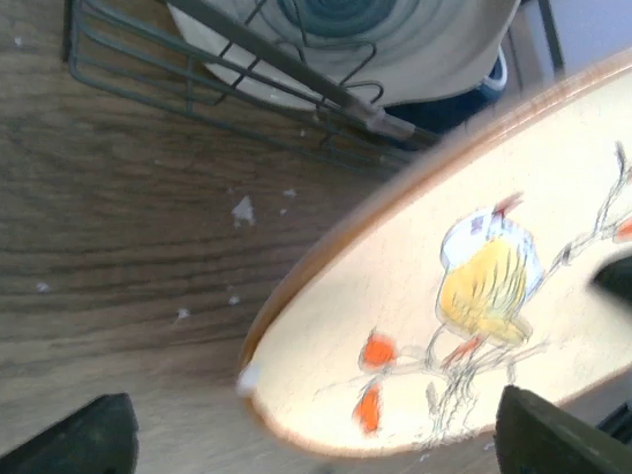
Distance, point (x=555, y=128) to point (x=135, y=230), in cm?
Just about 20.2 cm.

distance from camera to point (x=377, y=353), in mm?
About 165 mm.

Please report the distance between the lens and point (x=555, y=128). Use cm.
11.1 cm from the camera.

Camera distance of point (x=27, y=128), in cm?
I'd say 21.8 cm.

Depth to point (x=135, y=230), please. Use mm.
The depth is 239 mm.

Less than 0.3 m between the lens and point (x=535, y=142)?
Yes.

